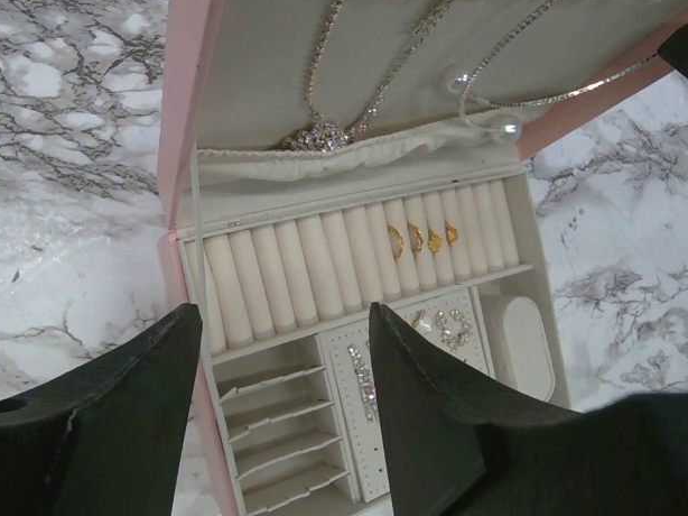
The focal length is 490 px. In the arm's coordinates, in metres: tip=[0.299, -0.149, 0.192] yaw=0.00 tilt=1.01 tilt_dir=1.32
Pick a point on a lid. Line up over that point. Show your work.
Lid: at (241, 36)
Where the gripper would land: (214, 306)
Gap right in the image: about -0.018 m (as if seen from straight overhead; perspective puts the point's pixel right of the landing spot)
Gap up in the image: about 0.078 m
Image right, in the arm's axes = (cos(yaw), sin(yaw)) = (cos(0.00), sin(0.00)) = (1.000, 0.000)
Image up, in the arm's axes = (-sin(yaw), cos(yaw)) = (0.000, 1.000)
Move = gap right * image right + gap up * image up = -0.018 * (1.000, 0.000) + 0.078 * (0.000, 1.000) = (-0.018, 0.078) m
Target = tip + move = (0.299, -0.149) + (-0.018, 0.078) = (0.281, -0.071) m
Distance to move = sqrt((-0.018)^2 + 0.078^2) = 0.080 m
Already lined up (within 0.02 m)? 0.080 >= 0.02, so no
